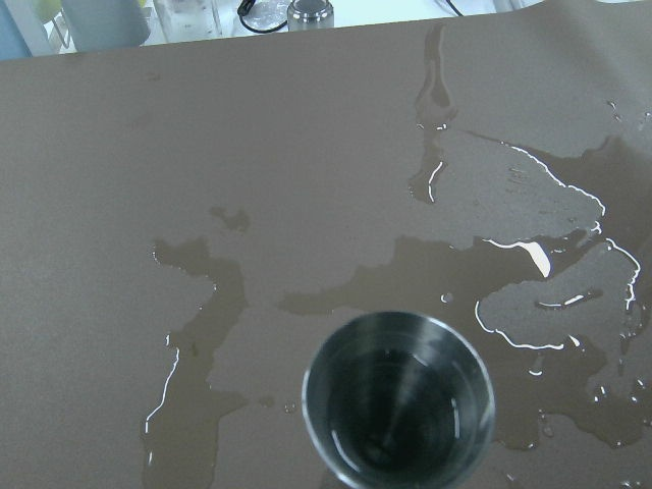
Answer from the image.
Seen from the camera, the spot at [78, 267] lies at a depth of 0.284 m.
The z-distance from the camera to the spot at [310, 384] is 0.120 m.
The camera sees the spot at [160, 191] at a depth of 0.320 m.
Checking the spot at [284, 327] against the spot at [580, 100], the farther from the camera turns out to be the spot at [580, 100].
